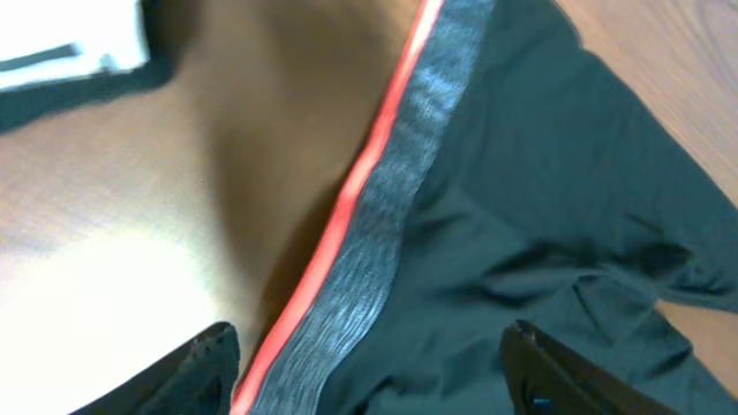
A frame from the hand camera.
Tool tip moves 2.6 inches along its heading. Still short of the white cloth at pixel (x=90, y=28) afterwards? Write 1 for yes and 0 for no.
0

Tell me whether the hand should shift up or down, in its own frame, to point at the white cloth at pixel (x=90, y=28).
Up.

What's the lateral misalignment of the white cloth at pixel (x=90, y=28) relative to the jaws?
8.3 centimetres to the left.

